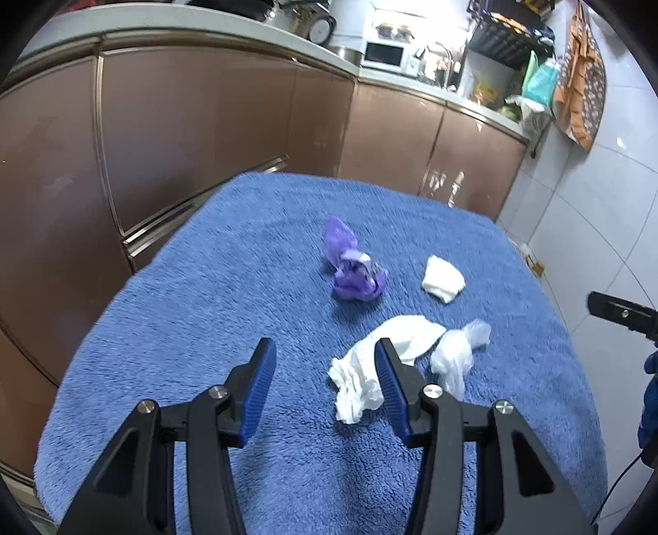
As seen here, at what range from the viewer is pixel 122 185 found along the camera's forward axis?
27.0 centimetres

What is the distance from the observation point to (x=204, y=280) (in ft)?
0.756

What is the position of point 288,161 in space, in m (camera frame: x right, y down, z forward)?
(-0.122, -0.377, 0.757)

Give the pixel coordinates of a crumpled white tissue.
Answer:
[370, 366]

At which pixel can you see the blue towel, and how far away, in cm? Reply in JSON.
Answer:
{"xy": [214, 296], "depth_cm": 21.8}

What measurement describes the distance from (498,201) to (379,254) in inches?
45.45

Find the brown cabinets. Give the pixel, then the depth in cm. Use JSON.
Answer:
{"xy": [198, 124], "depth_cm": 35.8}

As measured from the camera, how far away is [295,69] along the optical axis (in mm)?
522

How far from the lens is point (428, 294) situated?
0.880 feet

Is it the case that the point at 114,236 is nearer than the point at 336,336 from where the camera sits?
No

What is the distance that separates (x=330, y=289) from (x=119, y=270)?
35.7 cm

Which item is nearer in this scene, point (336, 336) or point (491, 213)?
point (336, 336)

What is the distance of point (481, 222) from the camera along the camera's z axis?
468 mm

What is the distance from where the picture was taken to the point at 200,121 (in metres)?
0.361

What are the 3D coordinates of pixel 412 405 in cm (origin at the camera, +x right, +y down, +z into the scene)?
(2.9, 4.2, 7.2)

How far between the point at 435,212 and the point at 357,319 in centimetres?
33.1

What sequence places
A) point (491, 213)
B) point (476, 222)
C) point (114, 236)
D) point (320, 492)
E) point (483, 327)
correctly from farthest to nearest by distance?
1. point (491, 213)
2. point (476, 222)
3. point (114, 236)
4. point (483, 327)
5. point (320, 492)

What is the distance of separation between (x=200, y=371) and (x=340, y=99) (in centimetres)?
112.5

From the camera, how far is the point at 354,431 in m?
0.149

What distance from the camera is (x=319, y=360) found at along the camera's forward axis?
7.49 inches
